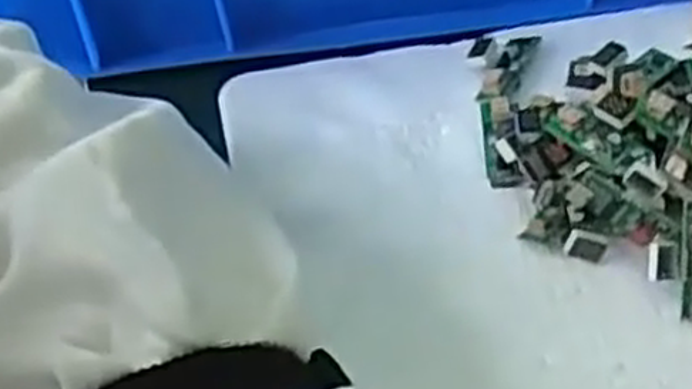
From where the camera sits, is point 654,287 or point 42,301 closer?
point 42,301

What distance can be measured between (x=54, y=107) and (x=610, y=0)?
247 mm

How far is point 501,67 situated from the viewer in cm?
40.0

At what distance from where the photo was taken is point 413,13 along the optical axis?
17.14 inches

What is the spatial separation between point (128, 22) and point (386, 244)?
0.141 m

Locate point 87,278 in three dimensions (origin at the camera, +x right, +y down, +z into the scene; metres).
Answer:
(-0.054, 0.018, 0.238)

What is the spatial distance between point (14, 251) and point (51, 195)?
0.015 meters

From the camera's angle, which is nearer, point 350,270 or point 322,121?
point 350,270

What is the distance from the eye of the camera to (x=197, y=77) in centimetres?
42.6

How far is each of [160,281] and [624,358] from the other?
147mm

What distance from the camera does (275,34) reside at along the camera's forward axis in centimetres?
43.5

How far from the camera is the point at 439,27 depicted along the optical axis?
436 millimetres

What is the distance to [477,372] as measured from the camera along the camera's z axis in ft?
1.048

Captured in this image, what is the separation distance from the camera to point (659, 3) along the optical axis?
1.426ft

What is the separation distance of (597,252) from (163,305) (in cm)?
15.6

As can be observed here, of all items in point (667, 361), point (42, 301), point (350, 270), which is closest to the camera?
point (42, 301)

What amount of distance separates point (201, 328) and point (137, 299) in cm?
1.5

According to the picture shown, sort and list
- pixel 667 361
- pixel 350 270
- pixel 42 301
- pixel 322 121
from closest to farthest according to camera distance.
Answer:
pixel 42 301 < pixel 667 361 < pixel 350 270 < pixel 322 121

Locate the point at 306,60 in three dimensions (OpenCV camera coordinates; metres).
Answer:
(-0.014, -0.052, 0.428)

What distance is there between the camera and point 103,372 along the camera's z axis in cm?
22.7

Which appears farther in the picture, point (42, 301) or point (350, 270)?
point (350, 270)

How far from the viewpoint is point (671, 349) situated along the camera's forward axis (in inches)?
12.34

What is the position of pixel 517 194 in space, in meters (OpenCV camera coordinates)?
(0.059, 0.000, 0.361)
